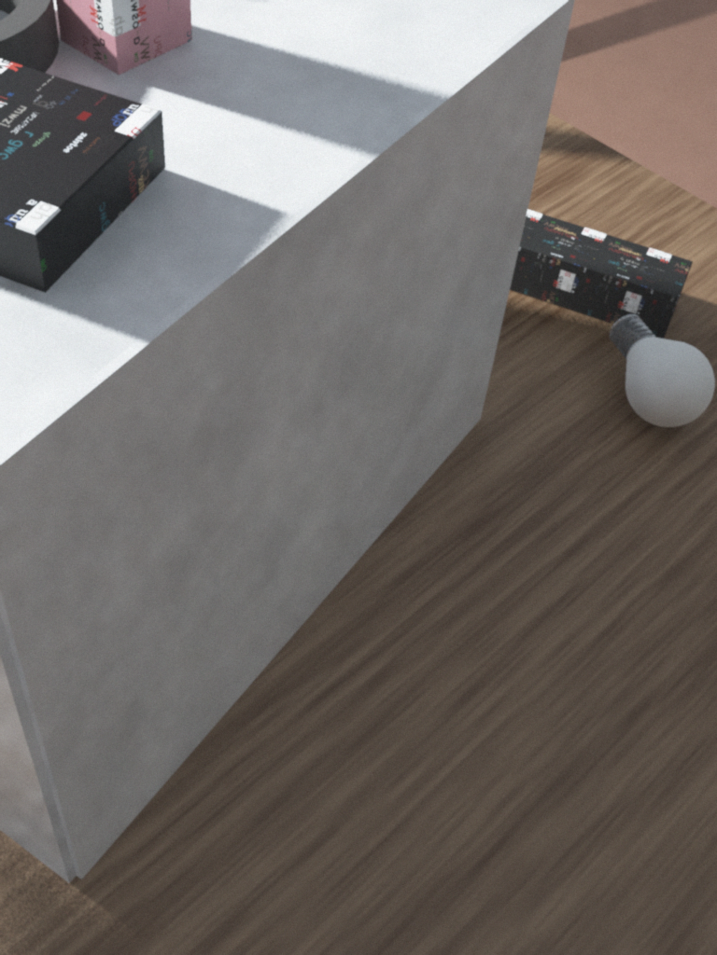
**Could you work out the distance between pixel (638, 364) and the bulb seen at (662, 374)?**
2.2 cm

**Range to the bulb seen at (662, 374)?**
77.0 cm

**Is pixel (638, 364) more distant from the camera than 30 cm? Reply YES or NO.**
YES

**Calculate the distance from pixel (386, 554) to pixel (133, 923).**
26.3 cm

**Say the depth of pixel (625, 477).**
77.8 cm

